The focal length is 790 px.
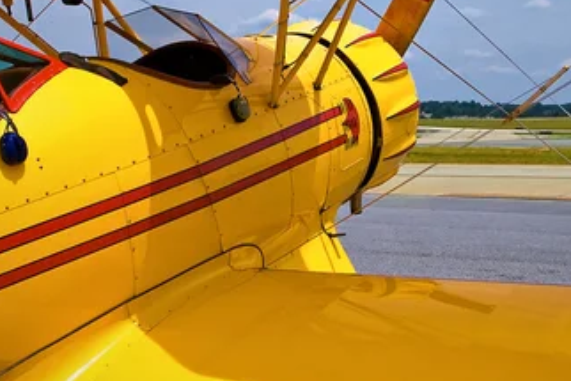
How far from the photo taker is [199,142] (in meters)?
3.87

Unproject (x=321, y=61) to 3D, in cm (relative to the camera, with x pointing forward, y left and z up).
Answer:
(524, -24, 87)

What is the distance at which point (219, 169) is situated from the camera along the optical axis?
3935 millimetres

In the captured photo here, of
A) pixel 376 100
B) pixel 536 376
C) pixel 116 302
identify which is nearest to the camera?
pixel 536 376

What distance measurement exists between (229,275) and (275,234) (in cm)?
54

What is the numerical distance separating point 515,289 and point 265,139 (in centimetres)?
154

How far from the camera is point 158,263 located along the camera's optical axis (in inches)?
143

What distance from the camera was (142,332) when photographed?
3471 mm

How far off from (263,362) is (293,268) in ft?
5.79

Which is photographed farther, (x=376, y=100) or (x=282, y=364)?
(x=376, y=100)

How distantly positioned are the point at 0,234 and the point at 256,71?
1.96 metres

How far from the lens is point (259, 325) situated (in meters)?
3.52

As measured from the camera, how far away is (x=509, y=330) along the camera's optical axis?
3309 mm

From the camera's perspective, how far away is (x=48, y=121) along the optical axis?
332cm

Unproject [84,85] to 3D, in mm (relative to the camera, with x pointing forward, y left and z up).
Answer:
(3539, 884, 465)

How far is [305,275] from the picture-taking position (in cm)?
415

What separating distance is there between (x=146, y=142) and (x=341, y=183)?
6.30ft

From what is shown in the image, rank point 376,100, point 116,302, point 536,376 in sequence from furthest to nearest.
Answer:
point 376,100 > point 116,302 > point 536,376

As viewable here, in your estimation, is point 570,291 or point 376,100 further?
point 376,100

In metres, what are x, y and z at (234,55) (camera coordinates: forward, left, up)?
(4.43, 0.28, 0.76)

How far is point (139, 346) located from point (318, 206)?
188cm

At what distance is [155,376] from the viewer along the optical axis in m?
3.18

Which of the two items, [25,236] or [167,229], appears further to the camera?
[167,229]
